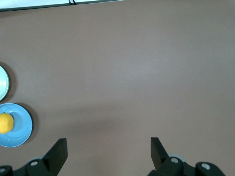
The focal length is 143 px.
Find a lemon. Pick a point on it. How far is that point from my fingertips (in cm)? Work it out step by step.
Where the fingertips would meet: pixel (109, 140), depth ≈ 16.4 cm
Lemon: pixel (5, 123), depth ≈ 59.1 cm
Forward = object depth - fingertip depth = 59.1 - 16.4 = 42.7 cm
Right of the fingertips ≈ -46.5 cm
Down from the fingertips ≈ 8.7 cm
Straight-line distance = √(forward² + right² + down²) = √(42.7² + (-46.5)² + 8.7²) = 63.7 cm
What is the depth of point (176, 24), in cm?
62.1
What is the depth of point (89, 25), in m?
0.626
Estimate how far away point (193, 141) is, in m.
0.644
